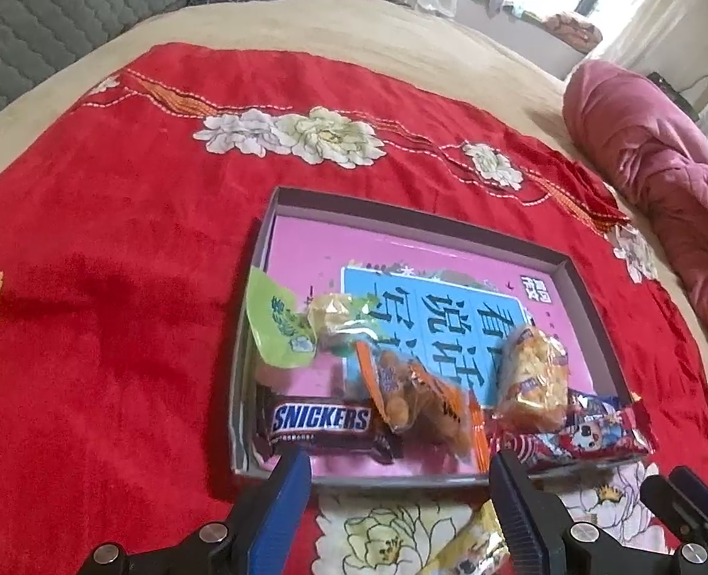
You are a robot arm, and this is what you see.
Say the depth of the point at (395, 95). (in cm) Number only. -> 54.3
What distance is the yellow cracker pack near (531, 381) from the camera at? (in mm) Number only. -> 236
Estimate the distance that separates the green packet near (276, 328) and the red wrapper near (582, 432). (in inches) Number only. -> 7.7
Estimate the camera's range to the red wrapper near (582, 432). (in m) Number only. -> 0.198
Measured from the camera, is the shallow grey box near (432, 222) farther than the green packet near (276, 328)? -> yes
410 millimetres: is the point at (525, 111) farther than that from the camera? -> yes
